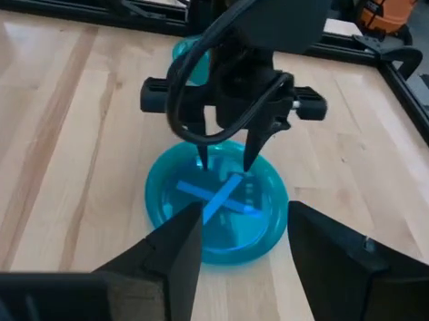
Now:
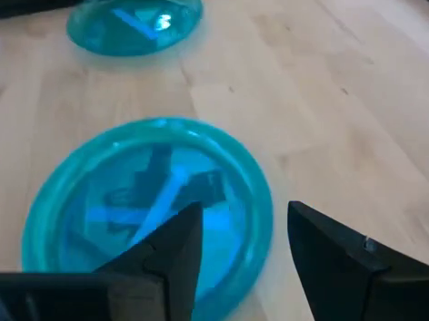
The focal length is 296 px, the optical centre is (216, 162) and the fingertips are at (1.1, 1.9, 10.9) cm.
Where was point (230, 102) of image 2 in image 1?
[273, 145]
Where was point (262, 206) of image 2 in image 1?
[282, 211]
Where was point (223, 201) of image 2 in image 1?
[259, 201]
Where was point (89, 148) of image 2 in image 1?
[183, 146]
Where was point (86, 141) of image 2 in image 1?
[181, 141]
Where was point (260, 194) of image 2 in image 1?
[283, 203]
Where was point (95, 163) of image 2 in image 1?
[186, 157]
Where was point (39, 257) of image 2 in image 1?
[151, 203]
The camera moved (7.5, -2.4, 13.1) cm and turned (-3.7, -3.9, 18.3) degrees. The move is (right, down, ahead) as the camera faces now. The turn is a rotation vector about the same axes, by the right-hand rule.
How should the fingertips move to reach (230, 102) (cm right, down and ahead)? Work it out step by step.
Match in image 1: (273, 145)
Lens distortion: small
With the camera's turn undone = (273, 145) rotated by (3.7, 3.9, -18.3) degrees = (283, 105)
Shift in x = 283 - 230 = 53 px
Pixels from centre = 283 - 216 = 67 px
Depth = (focal length * move right - pixels from centre * move ahead) / shift = (296 * 7.5 - 67 * 13.1) / 53 = (2220 - 877.7) / 53 = 1342.3 / 53 = 25.3 cm
Right of the camera = (x - centre x) * depth / focal length = (230 - 216) * 25.3 / 296 = 1.2 cm
Down from the camera = (y - centre y) * depth / focal length = (102 - 162) * 25.3 / 296 = -5.1 cm
From the fingertips = (right, down, depth) - fingertips = (1.2, -5.1, 25.3) - (1.1, 1.9, 10.9) = (0.1, -7.0, 14.4) cm
Would the fingertips close on that exact spot? no
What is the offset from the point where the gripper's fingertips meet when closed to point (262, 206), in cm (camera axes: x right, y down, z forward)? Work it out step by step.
Match in image 1: (282, 211)
Lens distortion: small
With the camera's turn undone = (282, 211) rotated by (3.7, 3.9, -18.3) degrees = (312, 166)
Shift in x = 312 - 262 = 50 px
Pixels from centre = 312 - 216 = 96 px
Depth = (focal length * move right - pixels from centre * move ahead) / shift = (296 * 7.5 - 96 * 13.1) / 50 = (2220 - 1257.6) / 50 = 962.4 / 50 = 19.2 cm
Right of the camera = (x - centre x) * depth / focal length = (262 - 216) * 19.2 / 296 = 3.0 cm
Down from the camera = (y - centre y) * depth / focal length = (206 - 162) * 19.2 / 296 = 2.9 cm
From the fingertips = (right, down, depth) - fingertips = (3.0, 2.9, 19.2) - (1.1, 1.9, 10.9) = (1.9, 1.0, 8.3) cm
Would the fingertips close on that exact spot? no
